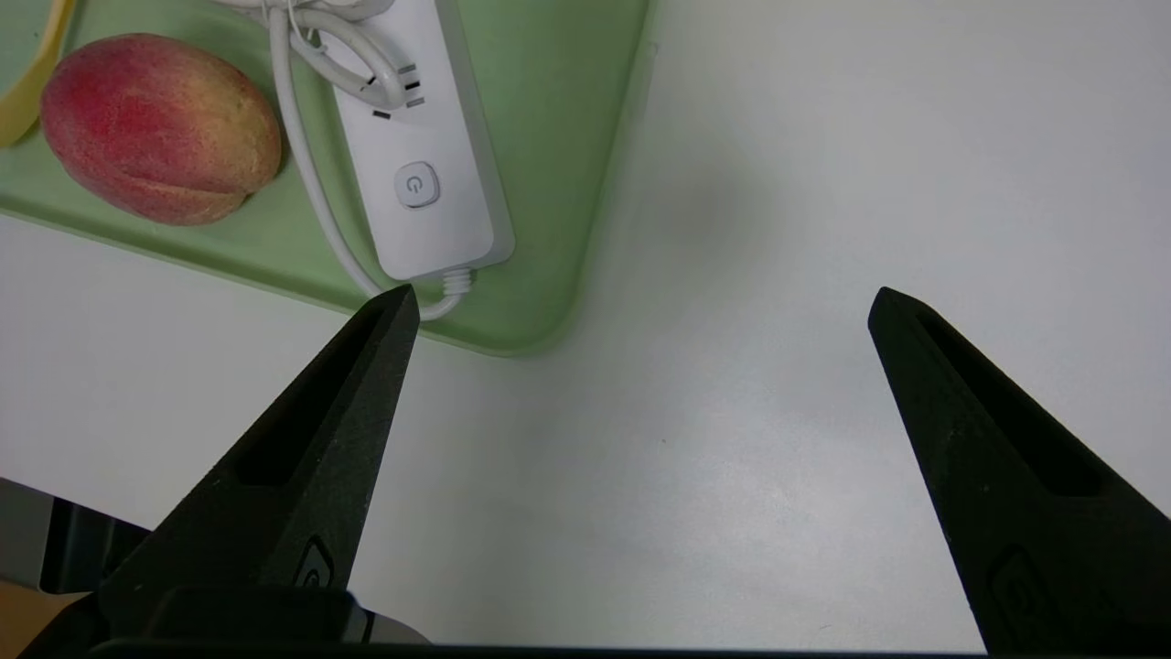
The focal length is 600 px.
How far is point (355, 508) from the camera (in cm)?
9.0
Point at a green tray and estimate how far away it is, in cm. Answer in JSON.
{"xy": [551, 47], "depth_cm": 24.4}
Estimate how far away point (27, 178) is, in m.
0.291
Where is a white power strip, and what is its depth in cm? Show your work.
Location: (421, 147)
Edges: (352, 155), (485, 122)
Size in pixels = sqrt((485 - 352)^2 + (155 - 122)^2) = 137 px
Actual size: about 5.4 cm
Distance from the camera = focal length * actual size / size in pixels = 600 * 5.4 / 137 = 23.6 cm
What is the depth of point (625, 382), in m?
0.255
